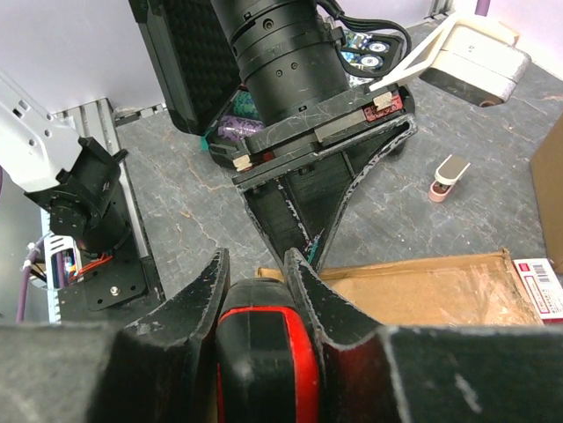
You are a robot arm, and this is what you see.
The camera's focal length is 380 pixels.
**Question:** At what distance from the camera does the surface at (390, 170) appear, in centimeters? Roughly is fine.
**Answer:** About 54 cm from the camera.

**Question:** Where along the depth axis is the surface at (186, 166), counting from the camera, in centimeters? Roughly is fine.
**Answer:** Close to 57 cm.

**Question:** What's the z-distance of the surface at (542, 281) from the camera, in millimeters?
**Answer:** Somewhere near 421 mm.

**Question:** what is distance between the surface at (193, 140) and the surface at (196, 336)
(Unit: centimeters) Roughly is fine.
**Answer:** Straight line: 56 cm.

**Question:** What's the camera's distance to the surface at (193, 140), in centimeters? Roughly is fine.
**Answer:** Depth: 60 cm.

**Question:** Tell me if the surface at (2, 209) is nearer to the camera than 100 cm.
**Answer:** yes

